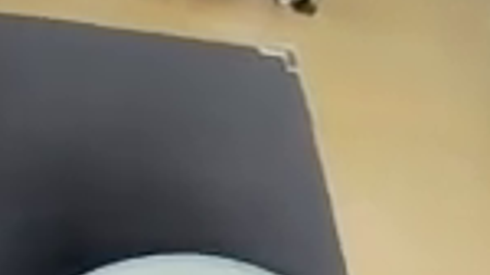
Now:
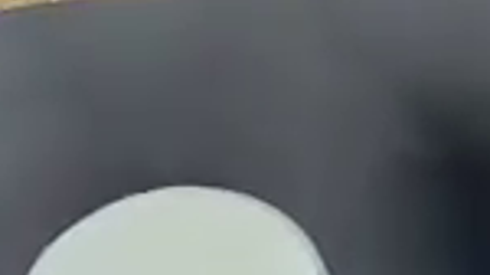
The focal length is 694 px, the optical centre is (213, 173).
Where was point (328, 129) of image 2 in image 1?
out of view
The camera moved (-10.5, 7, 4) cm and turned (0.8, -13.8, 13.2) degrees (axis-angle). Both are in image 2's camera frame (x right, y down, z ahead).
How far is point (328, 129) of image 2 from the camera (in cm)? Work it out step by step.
Match in image 1: out of view, so can't triangulate
Depth ≈ 42.8 cm
